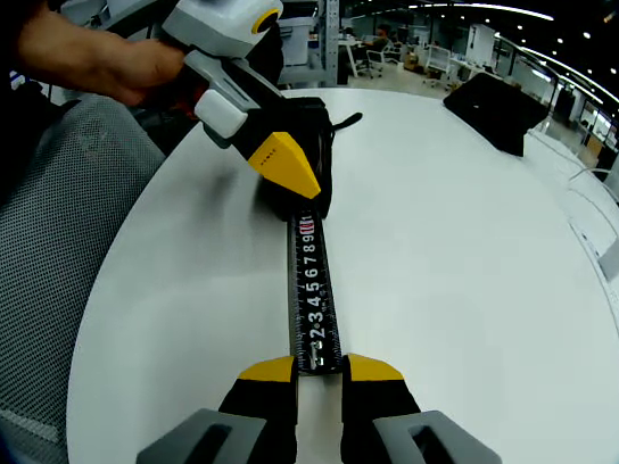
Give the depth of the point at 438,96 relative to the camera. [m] 2.706
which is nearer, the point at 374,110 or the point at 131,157 point at 131,157
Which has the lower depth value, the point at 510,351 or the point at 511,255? point at 510,351
